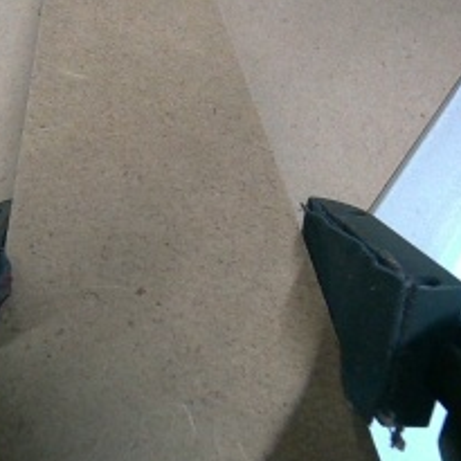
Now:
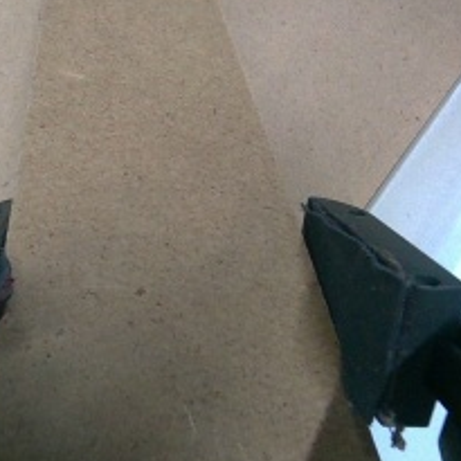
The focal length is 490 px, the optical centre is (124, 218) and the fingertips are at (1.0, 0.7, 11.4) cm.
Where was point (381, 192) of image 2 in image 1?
[389, 188]
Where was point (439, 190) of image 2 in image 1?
[448, 185]
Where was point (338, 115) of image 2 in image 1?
[342, 112]
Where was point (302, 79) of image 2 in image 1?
[305, 76]
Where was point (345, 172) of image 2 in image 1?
[351, 168]
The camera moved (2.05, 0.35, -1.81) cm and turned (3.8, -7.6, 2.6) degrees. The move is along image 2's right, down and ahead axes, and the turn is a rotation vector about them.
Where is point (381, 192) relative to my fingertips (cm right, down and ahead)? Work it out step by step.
In image 1: (389, 188)
Lens distortion: small
Without the rotation = (389, 188) rotated by (-3.8, 7.6, -2.6) degrees = (478, 205)
Shift in x = 478 - 381 = 97 px
Pixels from centre = 478 - 124 = 354 px
Depth = (focal length * move right - pixels from centre * move ahead) / shift = (490 * 2.05 - 354 * (-1.81)) / 97 = (1004.5 - (-640.74)) / 97 = 1645.24 / 97 = 17.0 cm
Right of the camera = (x - centre x) * depth / focal length = (381 - 124) * 17.0 / 490 = 8.9 cm
Down from the camera = (y - centre y) * depth / focal length = (192 - 218) * 17.0 / 490 = -0.9 cm
Offset = (right, down, depth) - fingertips = (8.9, -0.9, 17.0) - (1.0, 0.7, 11.4) = (7.9, -1.6, 5.6) cm
Between the fingers? no
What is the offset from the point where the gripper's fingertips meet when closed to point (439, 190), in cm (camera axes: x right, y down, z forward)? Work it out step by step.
In image 1: (448, 185)
Lens distortion: small
Without the rotation = (448, 185) rotated by (-3.8, 7.6, -2.6) degrees = (548, 198)
Shift in x = 548 - 439 = 109 px
Pixels from centre = 548 - 124 = 424 px
Depth = (focal length * move right - pixels from centre * move ahead) / shift = (490 * 2.05 - 424 * (-1.81)) / 109 = (1004.5 - (-767.44)) / 109 = 1771.94 / 109 = 16.3 cm
Right of the camera = (x - centre x) * depth / focal length = (439 - 124) * 16.3 / 490 = 10.5 cm
Down from the camera = (y - centre y) * depth / focal length = (190 - 218) * 16.3 / 490 = -0.9 cm
Offset = (right, down, depth) - fingertips = (10.5, -0.9, 16.3) - (1.0, 0.7, 11.4) = (9.5, -1.6, 4.9) cm
Between the fingers? no
